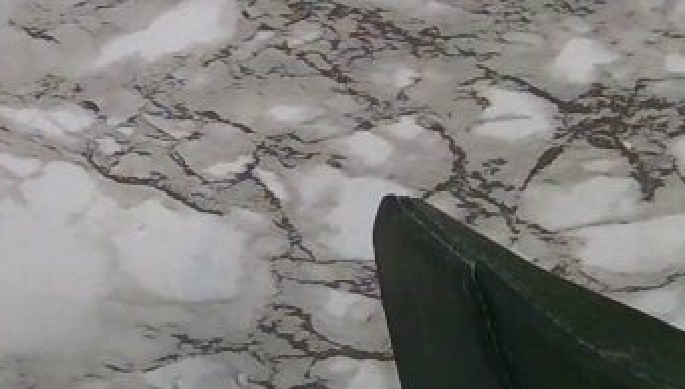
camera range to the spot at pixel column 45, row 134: 21.5 cm
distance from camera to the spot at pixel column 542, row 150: 22.1 cm
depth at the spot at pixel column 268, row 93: 22.4 cm
